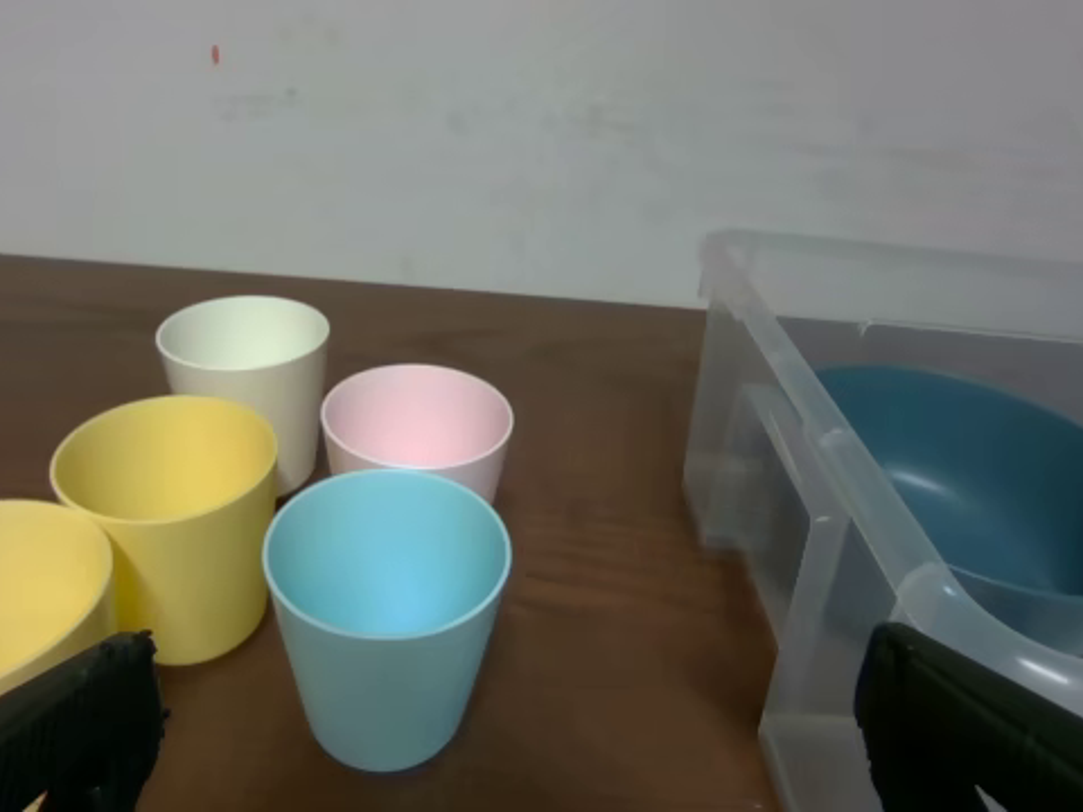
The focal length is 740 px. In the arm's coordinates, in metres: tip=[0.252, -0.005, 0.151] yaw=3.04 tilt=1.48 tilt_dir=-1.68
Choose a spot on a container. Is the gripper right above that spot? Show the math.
Container: at (1072, 334)
Where the gripper would land: below the image
Gap right in the image ≈ 0.304 m
Gap up in the image ≈ 0.278 m
Image right, in the arm's axes = (cos(yaw), sin(yaw)) = (cos(3.04), sin(3.04)) = (-0.995, 0.101)
Image up, in the arm's axes = (-sin(yaw), cos(yaw)) = (-0.101, -0.995)
Move = gap right × image right + gap up × image up = 0.304 × (-0.995, 0.101) + 0.278 × (-0.101, -0.995) = (-0.331, -0.246) m
Target = tip + move = (0.252, -0.005) + (-0.331, -0.246) = (-0.079, -0.251) m
Length of the move = √((-0.331)² + (-0.246)²) = 0.412 m
Lined up (within 0.02 m)? 0.412 ≥ 0.02, so no
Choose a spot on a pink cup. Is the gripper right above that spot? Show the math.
Pink cup: at (411, 416)
Where the gripper would land: below the image
Gap right in the image ≈ -0.030 m
Gap up in the image ≈ 0.249 m
Image right, in the arm's axes = (cos(yaw), sin(yaw)) = (cos(3.04), sin(3.04)) = (-0.995, 0.101)
Image up, in the arm's axes = (-sin(yaw), cos(yaw)) = (-0.101, -0.995)
Move = gap right × image right + gap up × image up = -0.030 × (-0.995, 0.101) + 0.249 × (-0.101, -0.995) = (0.005, -0.251) m
Target = tip + move = (0.252, -0.005) + (0.005, -0.251) = (0.257, -0.256) m
Length of the move = √(0.005² + (-0.251)²) = 0.251 m
Lined up (within 0.02 m)? 0.251 ≥ 0.02, so no
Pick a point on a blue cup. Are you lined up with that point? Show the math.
Blue cup: at (386, 542)
Where the gripper would land: below the image
Gap right in the image ≈ -0.029 m
Gap up in the image ≈ 0.148 m
Image right, in the arm's axes = (cos(yaw), sin(yaw)) = (cos(3.04), sin(3.04)) = (-0.995, 0.101)
Image up, in the arm's axes = (-sin(yaw), cos(yaw)) = (-0.101, -0.995)
Move = gap right × image right + gap up × image up = -0.029 × (-0.995, 0.101) + 0.148 × (-0.101, -0.995) = (0.014, -0.150) m
Target = tip + move = (0.252, -0.005) + (0.014, -0.150) = (0.266, -0.155) m
Length of the move = √(0.014² + (-0.150)²) = 0.151 m
Lined up (within 0.02 m)? 0.151 ≥ 0.02, so no
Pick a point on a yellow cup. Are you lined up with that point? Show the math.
Yellow cup: at (161, 465)
Where the gripper would land: below the image
Gap right in the image ≈ -0.132 m
Gap up in the image ≈ 0.190 m
Image right, in the arm's axes = (cos(yaw), sin(yaw)) = (cos(3.04), sin(3.04)) = (-0.995, 0.101)
Image up, in the arm's axes = (-sin(yaw), cos(yaw)) = (-0.101, -0.995)
Move = gap right × image right + gap up × image up = -0.132 × (-0.995, 0.101) + 0.190 × (-0.101, -0.995) = (0.112, -0.202) m
Target = tip + move = (0.252, -0.005) + (0.112, -0.202) = (0.364, -0.207) m
Length of the move = √(0.112² + (-0.202)²) = 0.231 m
Lined up (within 0.02 m)? 0.231 ≥ 0.02, so no
